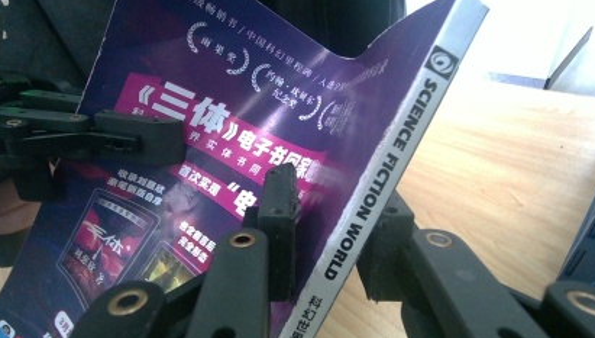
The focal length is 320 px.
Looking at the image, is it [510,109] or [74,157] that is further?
[510,109]

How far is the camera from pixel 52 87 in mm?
176

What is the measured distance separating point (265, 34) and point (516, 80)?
1.825 metres

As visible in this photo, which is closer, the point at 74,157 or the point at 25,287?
the point at 74,157

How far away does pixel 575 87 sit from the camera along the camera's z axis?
147.8 centimetres

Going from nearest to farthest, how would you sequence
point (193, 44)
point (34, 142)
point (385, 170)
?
point (385, 170)
point (34, 142)
point (193, 44)

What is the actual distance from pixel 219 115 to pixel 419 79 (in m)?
0.115

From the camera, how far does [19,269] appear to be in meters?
0.172

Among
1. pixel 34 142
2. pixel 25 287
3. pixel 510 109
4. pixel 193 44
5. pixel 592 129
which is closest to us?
pixel 34 142

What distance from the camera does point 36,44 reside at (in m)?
0.923

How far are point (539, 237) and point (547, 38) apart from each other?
1.630m

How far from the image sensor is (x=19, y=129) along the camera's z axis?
129 millimetres

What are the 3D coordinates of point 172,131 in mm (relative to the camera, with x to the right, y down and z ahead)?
(-60, -18, 152)

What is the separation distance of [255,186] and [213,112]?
0.043 metres

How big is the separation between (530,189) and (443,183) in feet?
0.227

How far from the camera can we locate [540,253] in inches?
8.84

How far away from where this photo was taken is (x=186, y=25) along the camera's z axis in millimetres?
148

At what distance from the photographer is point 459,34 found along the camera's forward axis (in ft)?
0.200

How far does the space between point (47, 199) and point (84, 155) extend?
0.120 ft

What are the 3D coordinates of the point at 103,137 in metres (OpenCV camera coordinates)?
(-0.091, -0.015, 0.146)

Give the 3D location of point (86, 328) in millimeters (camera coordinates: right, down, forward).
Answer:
(-32, 24, 47)

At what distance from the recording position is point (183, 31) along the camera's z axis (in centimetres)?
14.9
